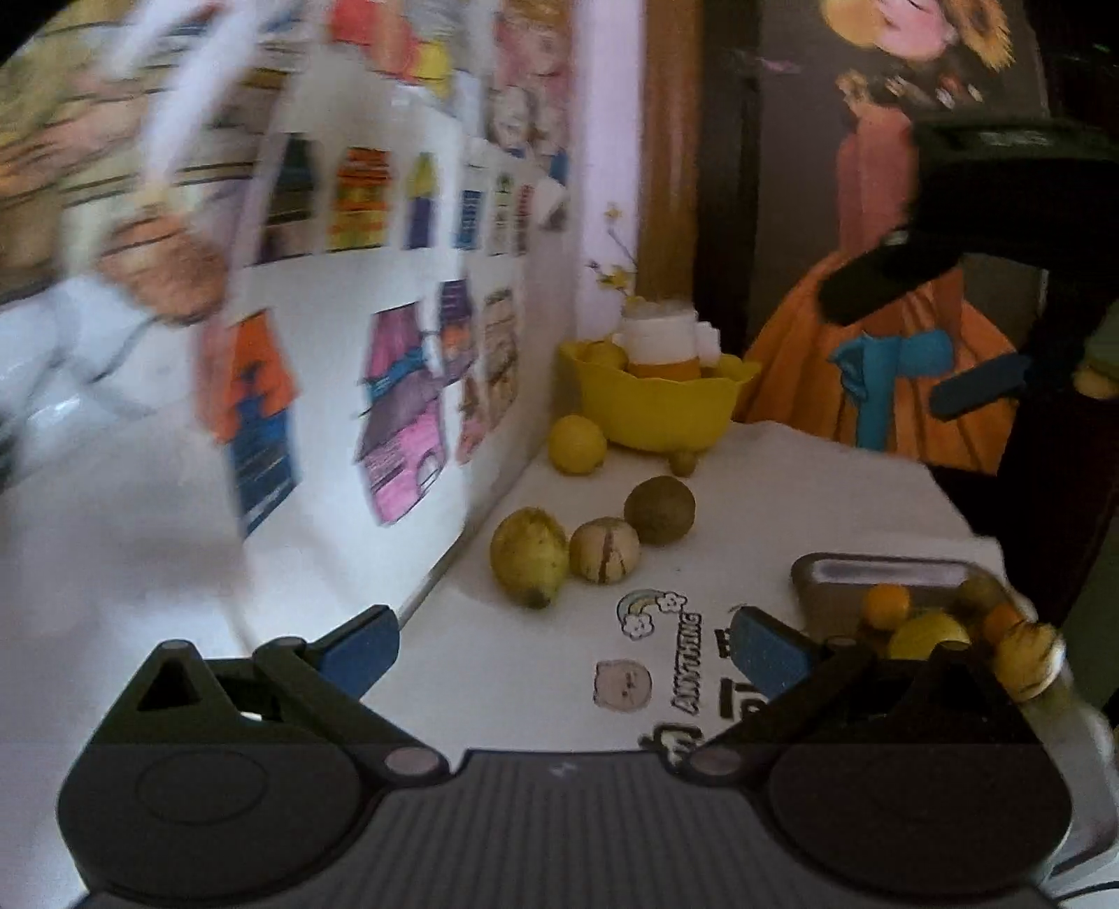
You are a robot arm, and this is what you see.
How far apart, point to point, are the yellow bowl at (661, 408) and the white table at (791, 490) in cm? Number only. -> 16.0
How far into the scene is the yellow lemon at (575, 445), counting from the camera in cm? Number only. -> 48.8
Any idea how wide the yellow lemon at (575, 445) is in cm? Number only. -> 5.7
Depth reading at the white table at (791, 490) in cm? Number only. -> 49.8
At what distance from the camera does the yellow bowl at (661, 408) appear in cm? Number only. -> 49.6
